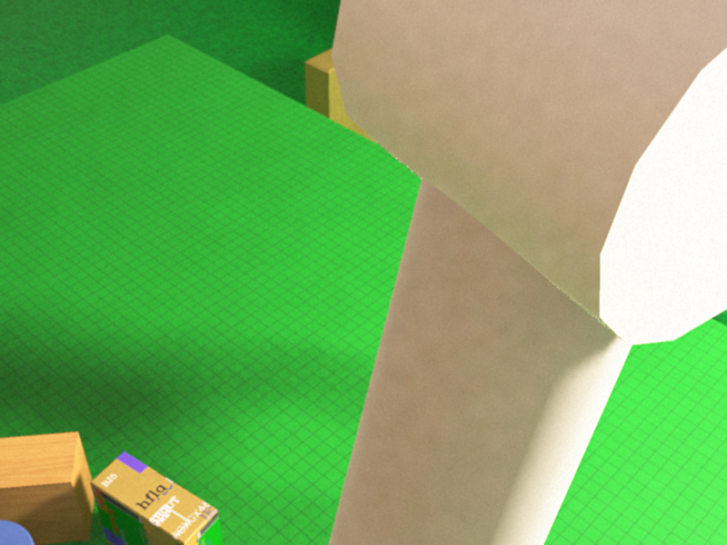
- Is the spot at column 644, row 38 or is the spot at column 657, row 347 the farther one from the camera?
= spot at column 657, row 347
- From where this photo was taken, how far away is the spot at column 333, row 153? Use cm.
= 98.8
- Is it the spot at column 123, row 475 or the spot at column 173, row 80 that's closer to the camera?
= spot at column 123, row 475
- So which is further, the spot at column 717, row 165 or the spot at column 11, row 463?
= spot at column 11, row 463
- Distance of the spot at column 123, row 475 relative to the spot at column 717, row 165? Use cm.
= 47.0
